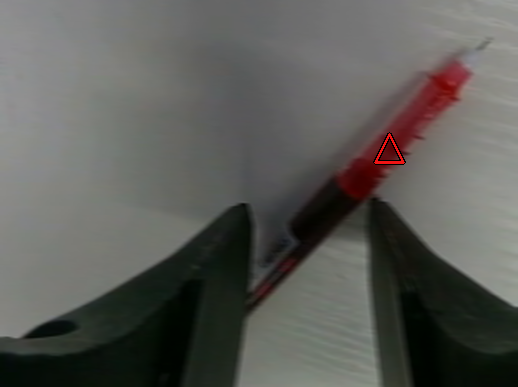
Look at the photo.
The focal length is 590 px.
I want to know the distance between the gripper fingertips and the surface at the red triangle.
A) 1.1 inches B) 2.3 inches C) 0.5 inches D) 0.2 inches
A) 1.1 inches
